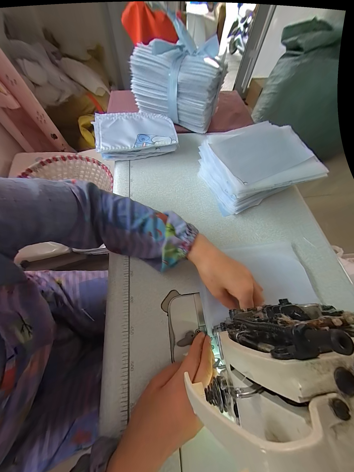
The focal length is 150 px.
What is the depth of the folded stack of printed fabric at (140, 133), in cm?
44.8
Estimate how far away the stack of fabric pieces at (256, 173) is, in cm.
39.2
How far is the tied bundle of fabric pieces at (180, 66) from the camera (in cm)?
46.1
